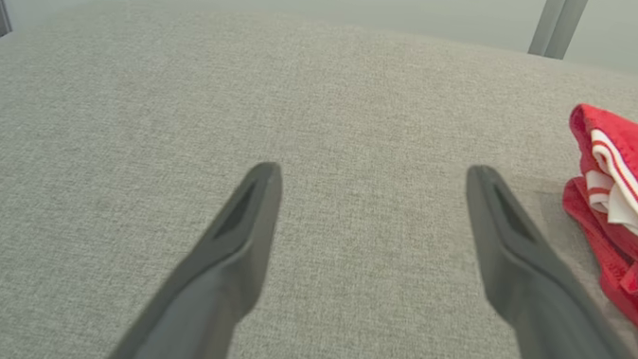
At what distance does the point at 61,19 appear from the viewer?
1.487 feet

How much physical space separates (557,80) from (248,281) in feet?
1.38

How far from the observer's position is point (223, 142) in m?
0.30

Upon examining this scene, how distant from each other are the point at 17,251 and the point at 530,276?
0.778 ft

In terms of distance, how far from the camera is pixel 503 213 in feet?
0.29

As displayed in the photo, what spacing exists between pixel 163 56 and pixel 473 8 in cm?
56.6

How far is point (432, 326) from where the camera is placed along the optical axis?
0.21m

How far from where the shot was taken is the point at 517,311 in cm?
7.7

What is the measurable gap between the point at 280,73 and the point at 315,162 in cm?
11.4

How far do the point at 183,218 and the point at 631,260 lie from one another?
0.23m

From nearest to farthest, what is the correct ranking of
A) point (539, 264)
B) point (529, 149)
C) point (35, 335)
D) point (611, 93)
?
point (539, 264) → point (35, 335) → point (529, 149) → point (611, 93)

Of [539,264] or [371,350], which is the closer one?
[539,264]

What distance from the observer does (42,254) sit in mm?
229

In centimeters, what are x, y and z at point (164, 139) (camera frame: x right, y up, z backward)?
(-9.6, 2.5, -29.4)

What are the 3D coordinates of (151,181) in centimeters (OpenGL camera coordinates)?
(-9.3, -0.1, -26.7)

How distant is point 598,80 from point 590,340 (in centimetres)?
44.6

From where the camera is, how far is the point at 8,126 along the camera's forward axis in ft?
0.99

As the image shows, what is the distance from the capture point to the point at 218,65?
0.37 metres

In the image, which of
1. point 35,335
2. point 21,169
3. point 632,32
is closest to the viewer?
point 35,335

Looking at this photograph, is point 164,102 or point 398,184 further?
point 164,102

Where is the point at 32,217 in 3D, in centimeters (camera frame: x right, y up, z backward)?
(-14.5, -1.9, -24.5)

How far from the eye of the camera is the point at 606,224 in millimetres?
232

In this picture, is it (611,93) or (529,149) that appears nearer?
(529,149)
